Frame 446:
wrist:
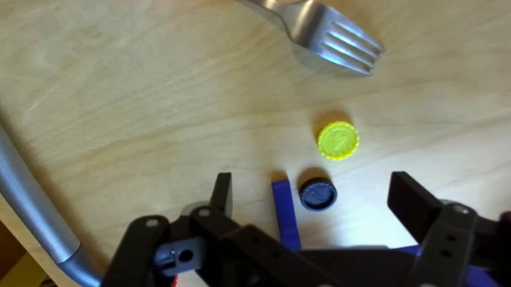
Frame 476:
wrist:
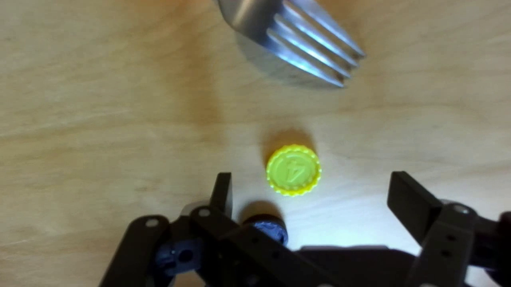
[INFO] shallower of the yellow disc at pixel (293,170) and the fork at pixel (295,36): the fork
